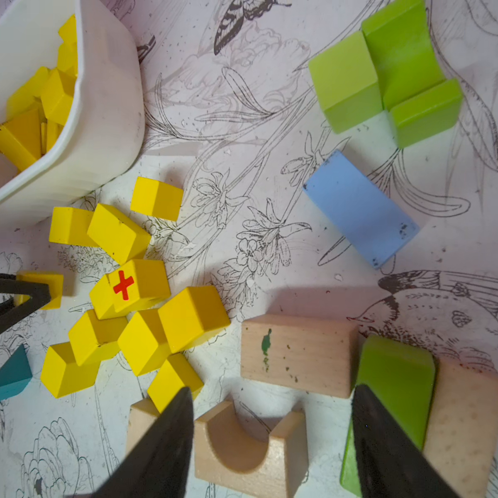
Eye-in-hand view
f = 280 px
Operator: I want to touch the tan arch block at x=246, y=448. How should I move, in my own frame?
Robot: 1.6 cm left, then 9.0 cm down, then 3.7 cm forward
